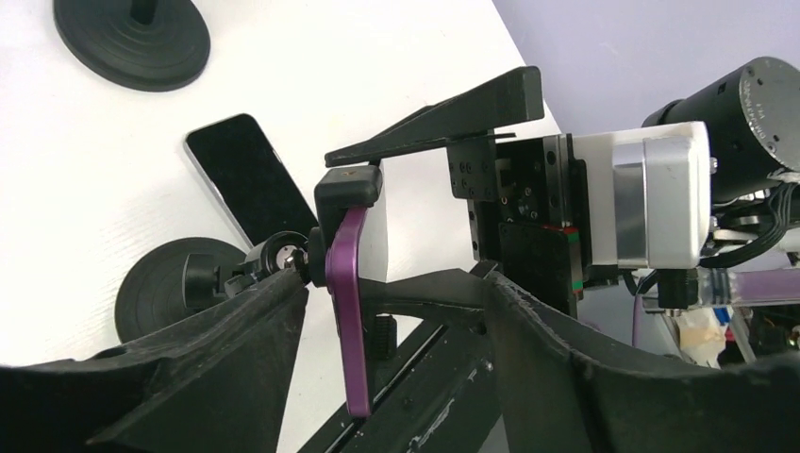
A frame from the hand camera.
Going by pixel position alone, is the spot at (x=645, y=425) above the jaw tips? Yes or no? no
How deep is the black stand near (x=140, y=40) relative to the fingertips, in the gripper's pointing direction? 25.4 centimetres
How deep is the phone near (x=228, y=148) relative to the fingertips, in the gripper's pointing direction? 21.0 centimetres
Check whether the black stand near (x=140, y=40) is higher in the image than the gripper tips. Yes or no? yes
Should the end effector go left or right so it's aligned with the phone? left
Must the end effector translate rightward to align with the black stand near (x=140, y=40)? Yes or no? no
